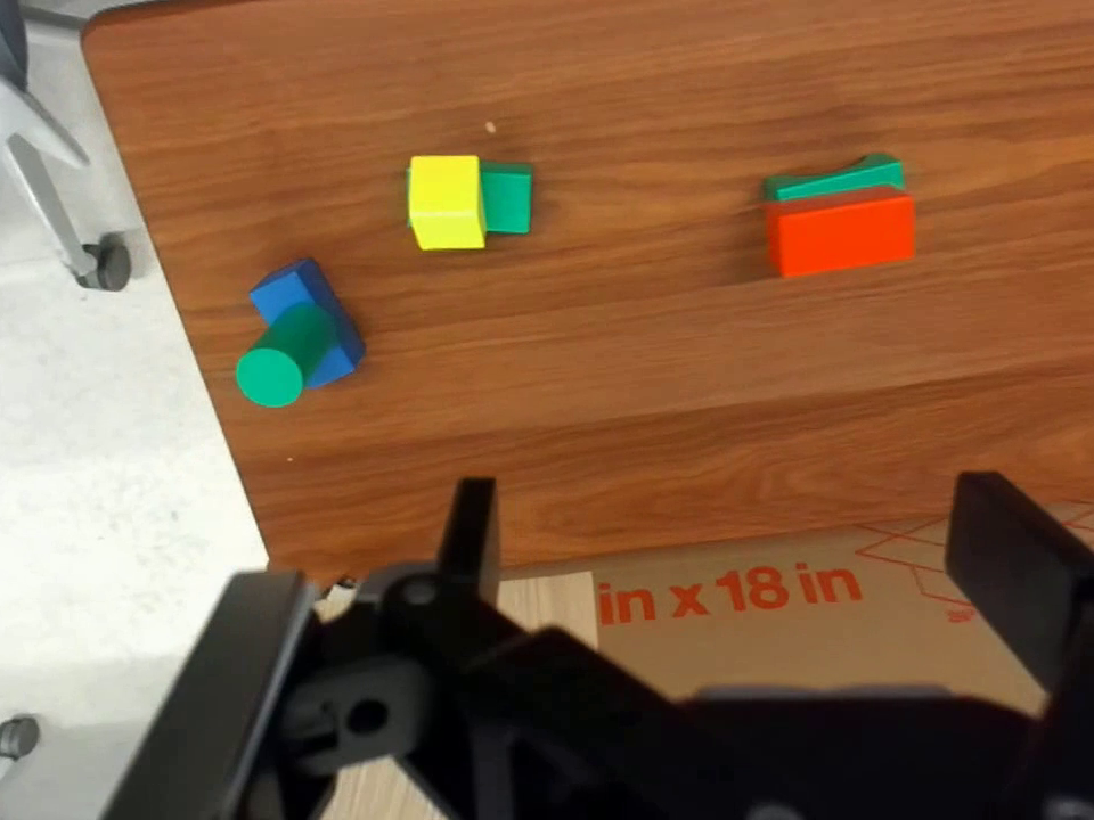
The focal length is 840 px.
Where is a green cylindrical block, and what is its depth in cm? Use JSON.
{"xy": [283, 360], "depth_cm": 36.6}
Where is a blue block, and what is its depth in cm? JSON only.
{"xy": [290, 289], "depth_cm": 41.6}
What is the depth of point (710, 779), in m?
0.072
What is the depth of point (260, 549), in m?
1.423
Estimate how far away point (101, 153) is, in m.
1.157
